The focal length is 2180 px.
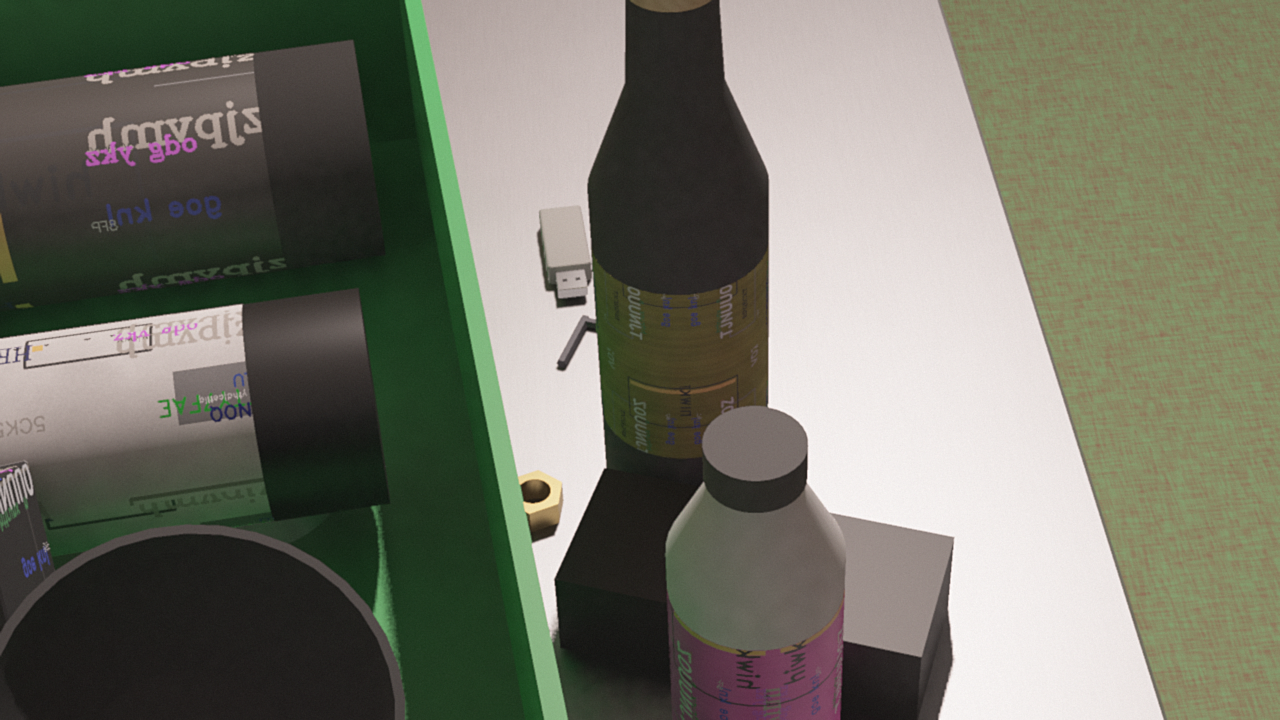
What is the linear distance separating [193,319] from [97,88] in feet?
0.52

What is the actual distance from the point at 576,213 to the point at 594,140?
2.54 inches

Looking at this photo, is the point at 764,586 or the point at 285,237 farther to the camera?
the point at 285,237

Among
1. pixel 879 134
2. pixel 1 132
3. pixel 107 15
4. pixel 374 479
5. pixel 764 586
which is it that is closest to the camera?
pixel 764 586

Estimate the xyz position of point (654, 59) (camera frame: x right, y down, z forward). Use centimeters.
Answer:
(0.4, -9.2, 66.4)

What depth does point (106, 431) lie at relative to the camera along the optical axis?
71.1 centimetres

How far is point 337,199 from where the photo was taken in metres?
0.85

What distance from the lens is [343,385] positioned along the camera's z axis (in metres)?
0.72

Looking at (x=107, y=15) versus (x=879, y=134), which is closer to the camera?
(x=107, y=15)

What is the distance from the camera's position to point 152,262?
0.85m

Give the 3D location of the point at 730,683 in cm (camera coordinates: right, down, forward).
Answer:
(2.7, 9.6, 64.5)

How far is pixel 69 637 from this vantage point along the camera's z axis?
0.65 meters

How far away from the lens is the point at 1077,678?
73.1 cm

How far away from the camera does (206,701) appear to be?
673 mm

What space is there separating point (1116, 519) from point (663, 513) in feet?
3.30

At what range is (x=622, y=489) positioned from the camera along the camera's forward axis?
0.75 metres

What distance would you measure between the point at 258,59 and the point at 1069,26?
1453 millimetres
